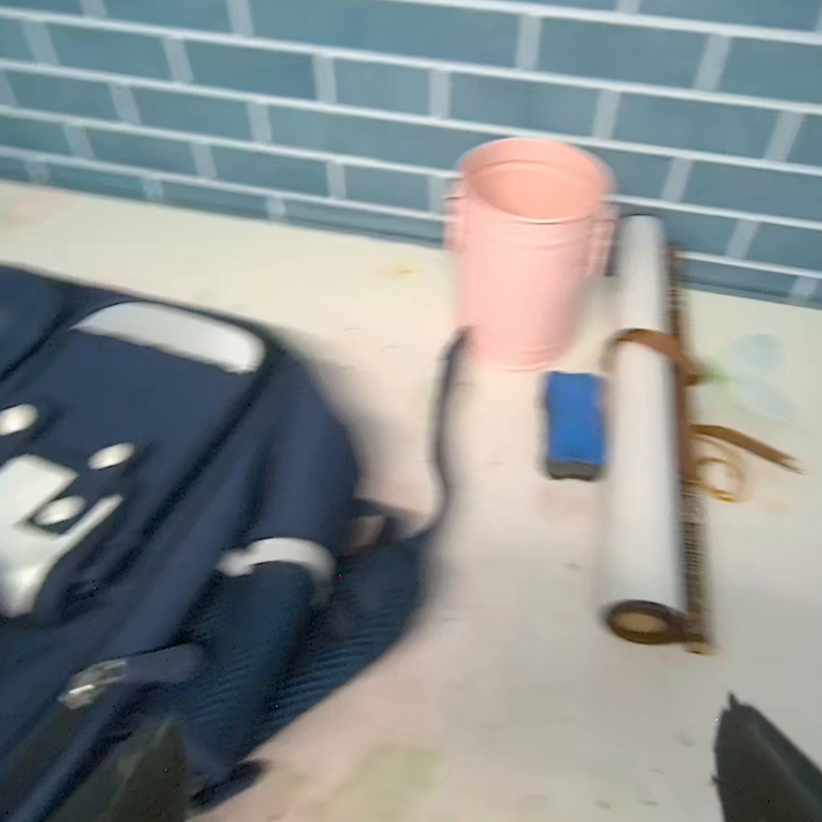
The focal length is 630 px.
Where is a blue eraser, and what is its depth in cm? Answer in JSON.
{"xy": [572, 390], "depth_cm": 40.6}
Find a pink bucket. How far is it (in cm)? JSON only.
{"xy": [529, 230], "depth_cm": 37.3}
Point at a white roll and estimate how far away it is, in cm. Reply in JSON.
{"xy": [641, 546], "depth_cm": 32.2}
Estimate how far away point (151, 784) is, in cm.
8.4
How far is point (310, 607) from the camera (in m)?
0.285
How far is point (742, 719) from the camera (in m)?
0.091
